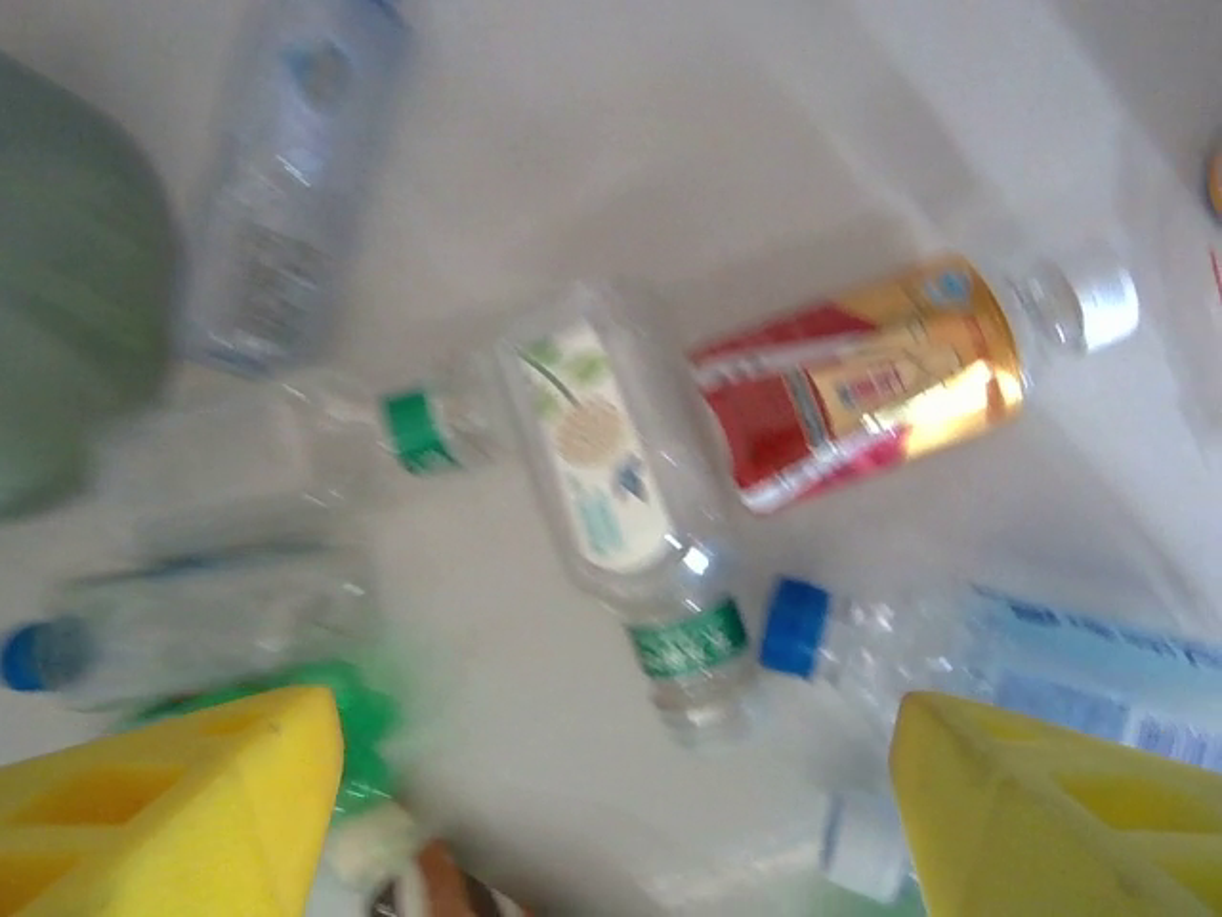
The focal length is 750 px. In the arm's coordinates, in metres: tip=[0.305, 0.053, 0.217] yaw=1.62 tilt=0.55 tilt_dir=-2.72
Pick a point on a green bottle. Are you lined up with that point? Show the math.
Green bottle: pixel (86, 228)
Where the gripper would land: (717, 580)
Gap right in the image ≈ -0.244 m
Gap up in the image ≈ 0.131 m
Image right, in the arm's axes = (cos(yaw), sin(yaw)) = (cos(1.62), sin(1.62)) = (-0.049, 0.999)
Image up, in the arm's axes = (-sin(yaw), cos(yaw)) = (-0.999, -0.049)
Move = gap right · image right + gap up · image up = -0.244 · (-0.049, 0.999) + 0.131 · (-0.999, -0.049) = (-0.119, -0.250) m
Target = tip + move = (0.305, 0.053) + (-0.119, -0.250) = (0.186, -0.197) m
Distance to move = √((-0.119)² + (-0.250)²) = 0.277 m
Lined up (within 0.02 m)? 0.277 ≥ 0.02, so no
